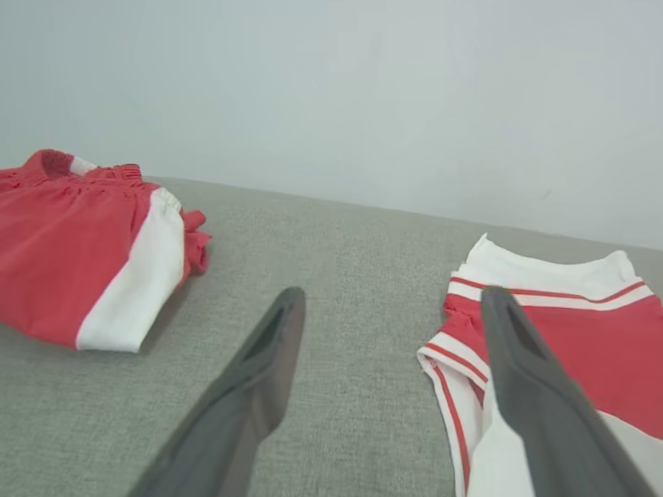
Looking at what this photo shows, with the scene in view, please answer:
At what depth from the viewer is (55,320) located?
234 mm

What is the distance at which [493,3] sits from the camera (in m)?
0.538

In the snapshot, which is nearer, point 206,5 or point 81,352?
point 81,352

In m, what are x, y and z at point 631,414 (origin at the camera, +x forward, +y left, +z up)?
(0.222, -0.171, -0.094)

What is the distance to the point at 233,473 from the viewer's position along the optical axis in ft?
0.231

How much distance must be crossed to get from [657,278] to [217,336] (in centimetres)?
39.5

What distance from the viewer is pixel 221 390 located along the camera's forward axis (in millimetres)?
80

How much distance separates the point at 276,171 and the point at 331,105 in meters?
0.121

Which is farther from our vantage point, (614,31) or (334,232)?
(614,31)

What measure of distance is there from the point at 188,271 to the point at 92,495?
0.140 metres

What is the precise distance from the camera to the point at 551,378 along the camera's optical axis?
71mm

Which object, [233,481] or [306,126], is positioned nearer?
[233,481]

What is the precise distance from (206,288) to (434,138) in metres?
0.418

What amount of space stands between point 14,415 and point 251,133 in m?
0.484

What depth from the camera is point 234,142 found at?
644 millimetres

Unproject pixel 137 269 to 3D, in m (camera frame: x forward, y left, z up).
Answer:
(0.262, 0.108, -0.012)

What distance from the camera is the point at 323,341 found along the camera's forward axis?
10.42 inches

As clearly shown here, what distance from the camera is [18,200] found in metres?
0.294

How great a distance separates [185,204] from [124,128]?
28.7cm

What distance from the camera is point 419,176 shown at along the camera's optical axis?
63.3 centimetres

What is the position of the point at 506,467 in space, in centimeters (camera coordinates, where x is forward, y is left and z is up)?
(18.0, -7.8, -9.8)

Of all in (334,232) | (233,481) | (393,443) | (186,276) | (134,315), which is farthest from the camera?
(334,232)

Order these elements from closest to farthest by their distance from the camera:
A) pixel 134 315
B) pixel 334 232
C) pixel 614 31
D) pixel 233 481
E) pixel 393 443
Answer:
pixel 233 481
pixel 393 443
pixel 134 315
pixel 334 232
pixel 614 31
